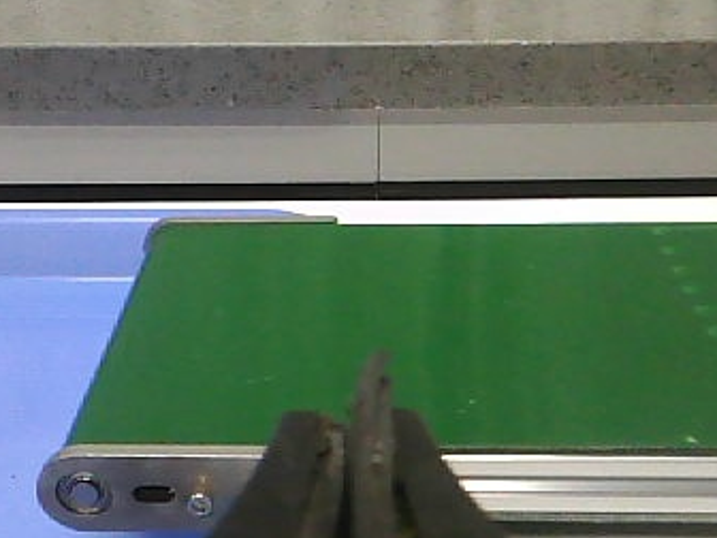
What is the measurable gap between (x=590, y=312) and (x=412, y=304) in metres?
0.063

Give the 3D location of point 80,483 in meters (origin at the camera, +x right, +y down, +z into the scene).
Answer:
(-0.079, 0.061, 0.301)

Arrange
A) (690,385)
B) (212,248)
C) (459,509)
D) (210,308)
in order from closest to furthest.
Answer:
(459,509), (690,385), (210,308), (212,248)

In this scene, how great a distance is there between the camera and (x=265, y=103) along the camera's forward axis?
596 millimetres

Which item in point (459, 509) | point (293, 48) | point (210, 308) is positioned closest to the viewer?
point (459, 509)

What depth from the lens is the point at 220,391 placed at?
329 millimetres

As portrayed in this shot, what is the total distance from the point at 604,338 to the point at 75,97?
36.2 cm

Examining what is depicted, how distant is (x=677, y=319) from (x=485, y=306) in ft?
0.217

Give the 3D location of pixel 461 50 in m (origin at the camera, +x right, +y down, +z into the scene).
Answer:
(0.057, -0.122, 0.578)

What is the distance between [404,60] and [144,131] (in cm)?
15.7

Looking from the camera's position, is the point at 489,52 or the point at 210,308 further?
the point at 489,52

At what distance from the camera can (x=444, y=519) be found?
0.300 ft

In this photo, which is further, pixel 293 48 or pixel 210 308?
pixel 293 48

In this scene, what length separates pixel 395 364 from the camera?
0.344 metres

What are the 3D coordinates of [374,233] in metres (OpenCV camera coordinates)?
(0.007, -0.014, 0.428)

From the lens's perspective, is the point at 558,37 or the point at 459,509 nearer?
the point at 459,509

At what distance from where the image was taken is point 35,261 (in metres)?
0.530

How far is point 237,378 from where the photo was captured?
337 millimetres

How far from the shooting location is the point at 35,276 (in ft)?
1.741

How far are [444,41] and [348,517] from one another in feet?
1.654

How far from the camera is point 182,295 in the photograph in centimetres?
38.5

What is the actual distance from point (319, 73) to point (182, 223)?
7.20 inches

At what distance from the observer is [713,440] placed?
30.6cm
